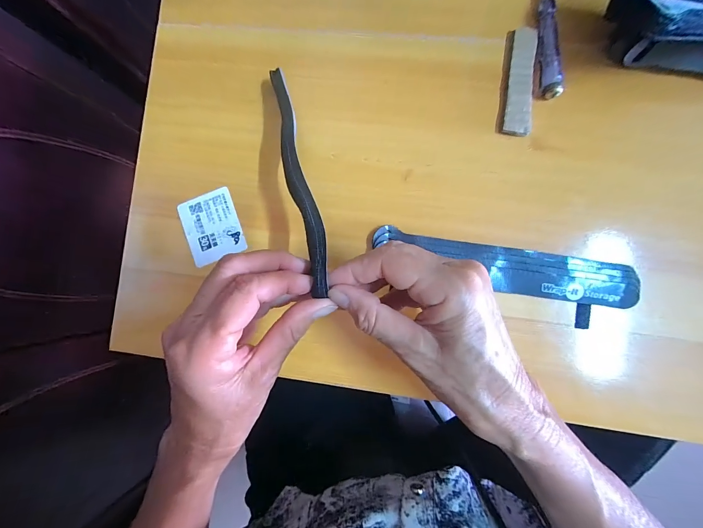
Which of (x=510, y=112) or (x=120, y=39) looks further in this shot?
(x=120, y=39)

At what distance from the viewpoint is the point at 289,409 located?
407 mm

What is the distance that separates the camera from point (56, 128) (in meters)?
0.359

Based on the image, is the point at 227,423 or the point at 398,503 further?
the point at 398,503

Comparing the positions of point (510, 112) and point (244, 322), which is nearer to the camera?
point (244, 322)

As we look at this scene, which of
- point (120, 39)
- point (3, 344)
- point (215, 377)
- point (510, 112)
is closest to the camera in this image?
point (215, 377)

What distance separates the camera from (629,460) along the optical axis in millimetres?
296

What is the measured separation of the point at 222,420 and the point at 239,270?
8.2 cm

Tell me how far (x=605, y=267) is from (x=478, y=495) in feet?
0.734

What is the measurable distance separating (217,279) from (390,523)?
0.214 metres

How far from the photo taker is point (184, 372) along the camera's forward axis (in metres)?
0.148

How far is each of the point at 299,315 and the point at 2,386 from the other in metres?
0.378

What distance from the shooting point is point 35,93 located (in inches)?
13.12

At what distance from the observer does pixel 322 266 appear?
185 millimetres

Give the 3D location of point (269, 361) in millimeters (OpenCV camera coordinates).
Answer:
(-47, 56, 177)

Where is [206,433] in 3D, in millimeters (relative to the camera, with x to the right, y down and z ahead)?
(-79, 92, 167)

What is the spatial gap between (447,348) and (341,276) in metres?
0.071

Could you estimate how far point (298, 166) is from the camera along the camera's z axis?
216 mm

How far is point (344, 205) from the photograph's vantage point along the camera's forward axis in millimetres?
274

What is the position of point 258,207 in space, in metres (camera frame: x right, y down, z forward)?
(-0.082, -0.050, 0.270)

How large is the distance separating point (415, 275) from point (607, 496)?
17.0 centimetres

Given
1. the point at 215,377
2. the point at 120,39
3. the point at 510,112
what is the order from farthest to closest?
the point at 120,39
the point at 510,112
the point at 215,377

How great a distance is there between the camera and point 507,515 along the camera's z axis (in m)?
0.262
